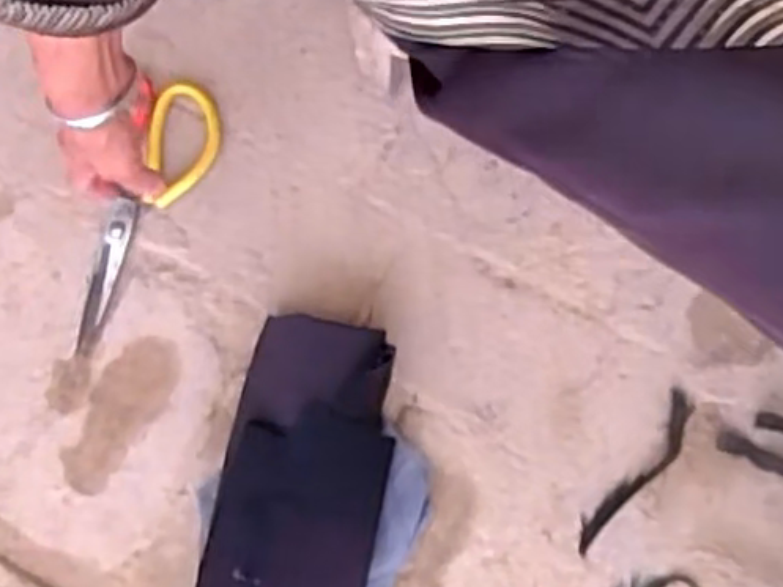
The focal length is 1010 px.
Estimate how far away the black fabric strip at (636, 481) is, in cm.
75.9
